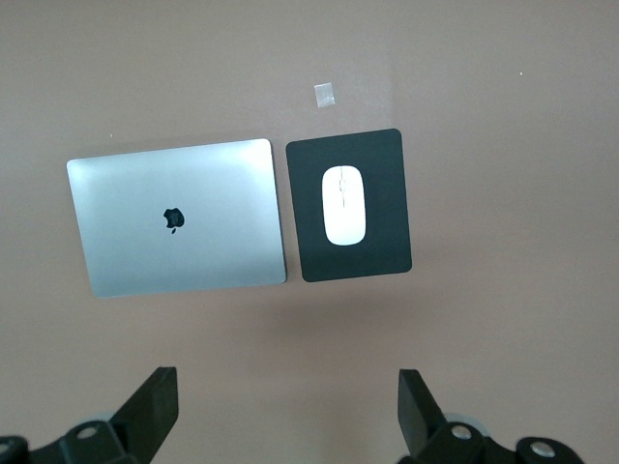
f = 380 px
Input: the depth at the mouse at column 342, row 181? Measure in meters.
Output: 0.539 meters or so.
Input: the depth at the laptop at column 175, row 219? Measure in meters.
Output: 0.552 meters or so.
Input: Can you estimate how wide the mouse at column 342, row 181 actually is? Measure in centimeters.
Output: Maybe 5.9 centimeters.
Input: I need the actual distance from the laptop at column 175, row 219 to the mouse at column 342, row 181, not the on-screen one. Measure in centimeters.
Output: Straight line: 25.2 centimeters.
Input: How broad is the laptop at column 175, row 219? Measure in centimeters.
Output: About 21.1 centimeters.
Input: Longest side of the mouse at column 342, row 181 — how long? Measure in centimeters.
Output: 11.5 centimeters.
